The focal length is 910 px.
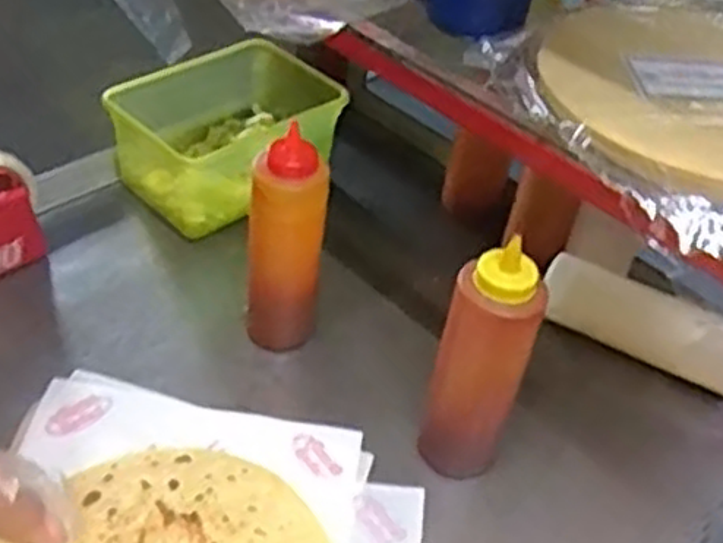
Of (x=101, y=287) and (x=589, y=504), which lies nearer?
(x=589, y=504)

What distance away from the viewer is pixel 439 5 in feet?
2.064

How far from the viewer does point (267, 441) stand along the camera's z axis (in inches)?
27.40

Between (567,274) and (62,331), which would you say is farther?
(567,274)

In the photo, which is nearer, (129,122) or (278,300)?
(278,300)

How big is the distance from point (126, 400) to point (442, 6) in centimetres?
38.6

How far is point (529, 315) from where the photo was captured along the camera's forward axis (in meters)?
0.613

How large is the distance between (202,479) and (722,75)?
0.450m

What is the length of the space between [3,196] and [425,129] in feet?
1.914

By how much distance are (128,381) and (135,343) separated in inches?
1.47

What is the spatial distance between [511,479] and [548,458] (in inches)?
1.75

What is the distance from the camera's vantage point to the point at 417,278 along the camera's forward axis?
896 millimetres

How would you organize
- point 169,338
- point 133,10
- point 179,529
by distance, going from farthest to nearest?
point 169,338, point 133,10, point 179,529

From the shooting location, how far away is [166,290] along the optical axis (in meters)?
0.828

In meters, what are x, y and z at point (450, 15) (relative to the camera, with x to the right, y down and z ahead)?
(0.061, -0.177, 0.628)

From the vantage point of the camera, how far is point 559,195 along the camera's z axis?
86.9 centimetres

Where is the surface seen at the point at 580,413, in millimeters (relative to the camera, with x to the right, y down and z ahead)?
(183, 119, 787)

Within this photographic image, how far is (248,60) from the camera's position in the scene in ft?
3.189

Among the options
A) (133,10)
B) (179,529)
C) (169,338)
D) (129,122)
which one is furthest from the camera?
(129,122)

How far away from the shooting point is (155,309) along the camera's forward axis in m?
0.808

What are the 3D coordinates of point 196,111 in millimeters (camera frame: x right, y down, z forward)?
(-182, -176, 984)

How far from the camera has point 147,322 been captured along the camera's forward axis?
2.607 feet

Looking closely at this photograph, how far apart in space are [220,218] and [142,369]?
0.191m
